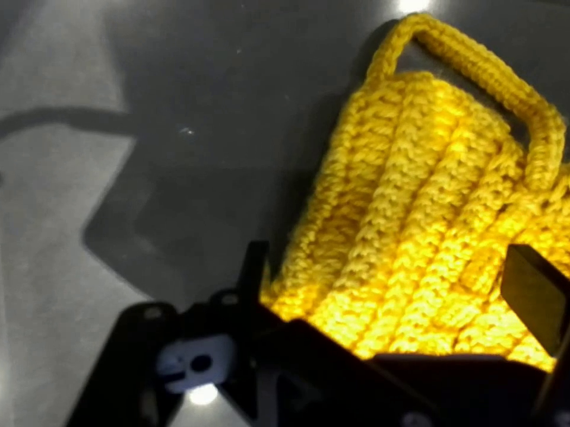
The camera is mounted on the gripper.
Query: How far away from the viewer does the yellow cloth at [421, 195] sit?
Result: That's 0.178 m.
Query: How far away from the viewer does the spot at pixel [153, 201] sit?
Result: That's 0.188 m.
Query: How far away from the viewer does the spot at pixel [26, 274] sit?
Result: That's 0.185 m.
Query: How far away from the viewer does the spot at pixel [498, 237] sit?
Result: That's 0.186 m.
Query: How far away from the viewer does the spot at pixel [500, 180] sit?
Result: That's 0.183 m.
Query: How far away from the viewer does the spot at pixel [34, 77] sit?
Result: That's 0.169 m.
